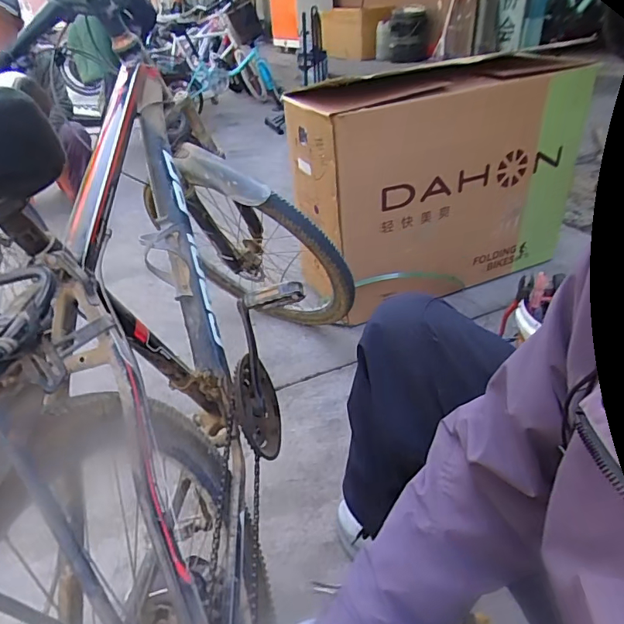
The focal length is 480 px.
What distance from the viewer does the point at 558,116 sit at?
1.365m

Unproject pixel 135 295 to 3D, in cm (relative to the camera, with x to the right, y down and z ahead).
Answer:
(-64.7, -6.1, 173.7)

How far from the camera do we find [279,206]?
1.060 meters

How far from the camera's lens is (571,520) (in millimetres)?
296

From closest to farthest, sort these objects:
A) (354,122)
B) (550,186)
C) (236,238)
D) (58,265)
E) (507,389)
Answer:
(507,389)
(58,265)
(354,122)
(236,238)
(550,186)

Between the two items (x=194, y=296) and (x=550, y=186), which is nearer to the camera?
(x=194, y=296)

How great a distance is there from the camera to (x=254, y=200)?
100.3 centimetres

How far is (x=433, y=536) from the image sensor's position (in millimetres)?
461

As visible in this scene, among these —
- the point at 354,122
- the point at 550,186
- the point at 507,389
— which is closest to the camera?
the point at 507,389

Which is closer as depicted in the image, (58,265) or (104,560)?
(58,265)

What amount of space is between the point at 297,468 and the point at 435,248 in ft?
2.695

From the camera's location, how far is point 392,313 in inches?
24.08

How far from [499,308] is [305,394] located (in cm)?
72.7

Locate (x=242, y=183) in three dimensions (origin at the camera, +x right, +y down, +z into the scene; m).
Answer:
(-0.149, -0.275, 1.021)

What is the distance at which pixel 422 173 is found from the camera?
1.332 meters

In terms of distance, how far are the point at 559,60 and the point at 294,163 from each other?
0.765 m

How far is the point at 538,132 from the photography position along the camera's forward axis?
135.6 cm

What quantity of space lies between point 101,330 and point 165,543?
0.220 metres

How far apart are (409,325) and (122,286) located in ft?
4.725

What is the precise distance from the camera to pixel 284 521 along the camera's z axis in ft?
3.172

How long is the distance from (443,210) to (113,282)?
119.4cm

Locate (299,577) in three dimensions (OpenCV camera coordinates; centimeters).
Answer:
(-2.3, 46.9, 83.8)

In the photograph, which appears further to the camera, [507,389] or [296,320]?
[296,320]
